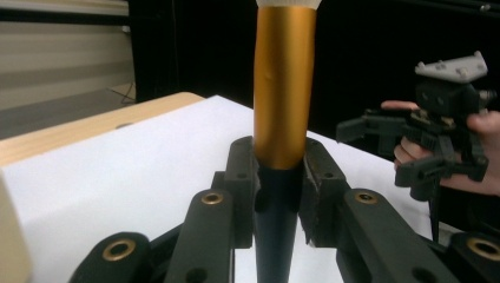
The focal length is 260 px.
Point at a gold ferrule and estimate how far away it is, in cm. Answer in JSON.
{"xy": [283, 66], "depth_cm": 7.7}
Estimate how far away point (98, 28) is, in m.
1.426
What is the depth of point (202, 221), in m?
0.061
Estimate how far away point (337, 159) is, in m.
0.486
